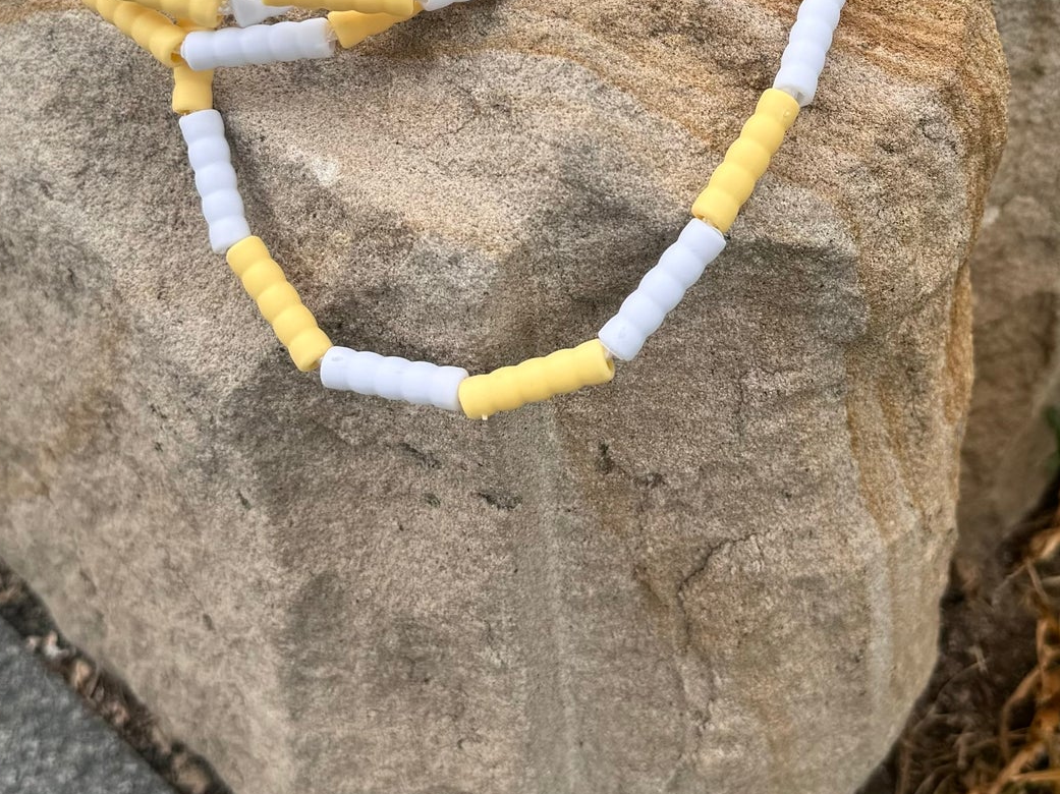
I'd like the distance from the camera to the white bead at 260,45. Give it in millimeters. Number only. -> 483
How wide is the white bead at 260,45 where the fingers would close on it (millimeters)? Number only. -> 7
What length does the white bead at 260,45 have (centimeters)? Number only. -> 2.6
